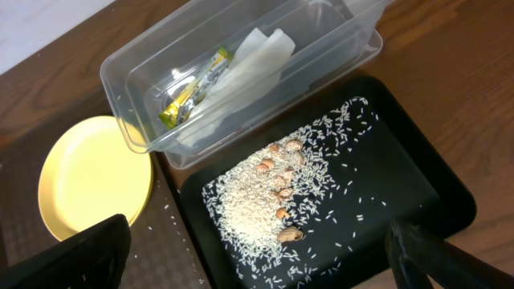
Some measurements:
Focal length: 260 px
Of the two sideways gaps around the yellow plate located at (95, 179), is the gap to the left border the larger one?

no

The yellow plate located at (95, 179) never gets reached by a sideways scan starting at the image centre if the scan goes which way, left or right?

right

